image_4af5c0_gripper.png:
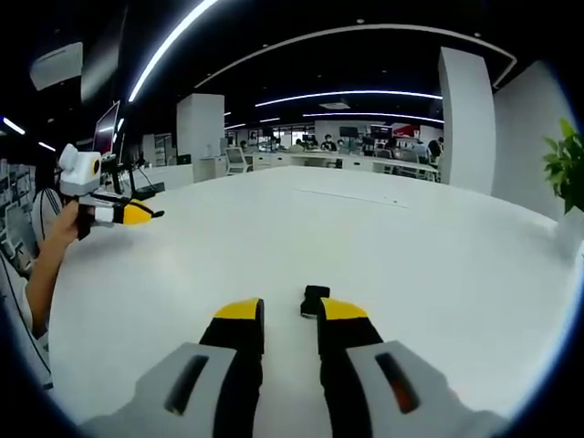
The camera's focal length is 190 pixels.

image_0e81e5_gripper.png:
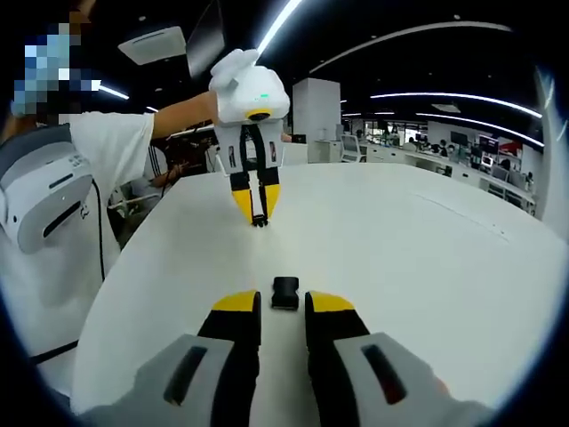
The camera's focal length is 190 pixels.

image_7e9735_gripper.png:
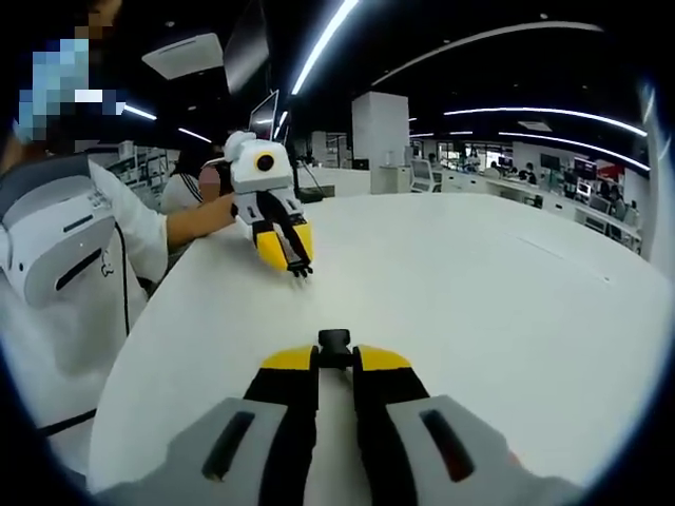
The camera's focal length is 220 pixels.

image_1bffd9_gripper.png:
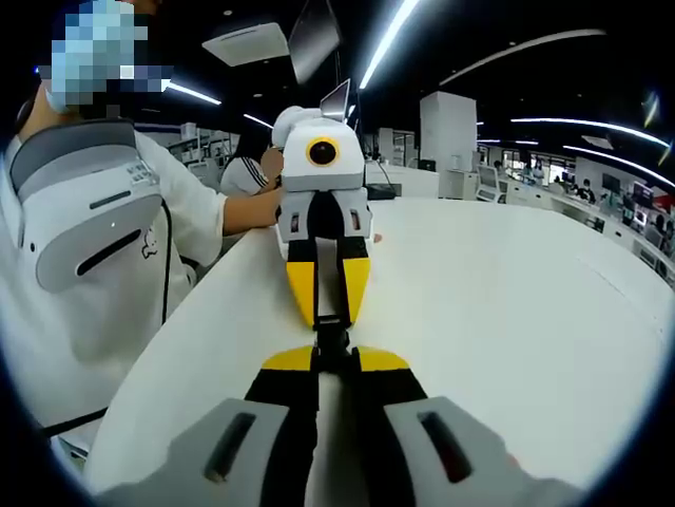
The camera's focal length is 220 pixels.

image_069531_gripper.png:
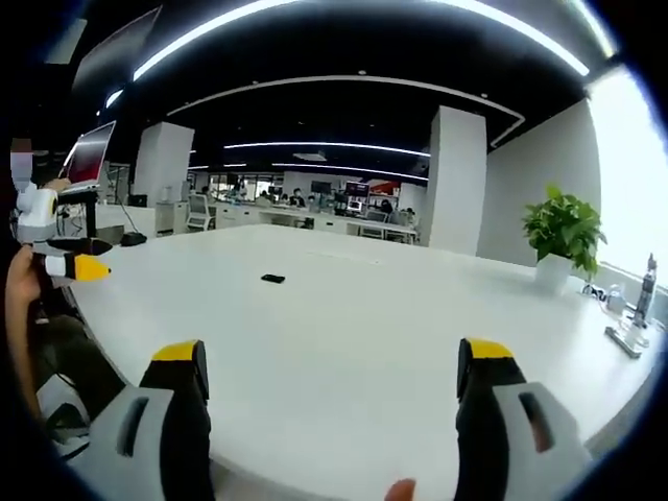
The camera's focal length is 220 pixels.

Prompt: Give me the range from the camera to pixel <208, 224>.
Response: 3.07 meters, roughly.

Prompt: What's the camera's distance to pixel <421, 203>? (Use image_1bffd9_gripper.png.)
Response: Pixel <421, 203> sits about 0.57 meters away.

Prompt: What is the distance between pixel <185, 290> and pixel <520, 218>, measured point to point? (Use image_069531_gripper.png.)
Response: Close to 3.58 meters.

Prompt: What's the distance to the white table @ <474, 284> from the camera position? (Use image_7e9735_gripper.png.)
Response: 0.20 meters, roughly.

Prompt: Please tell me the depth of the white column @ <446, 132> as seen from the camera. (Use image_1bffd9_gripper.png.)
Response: Close to 4.05 meters.

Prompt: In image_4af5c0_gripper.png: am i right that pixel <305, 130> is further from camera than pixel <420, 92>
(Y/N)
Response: Y

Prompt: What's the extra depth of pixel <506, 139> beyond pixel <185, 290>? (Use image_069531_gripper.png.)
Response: 2.24 meters more distance.

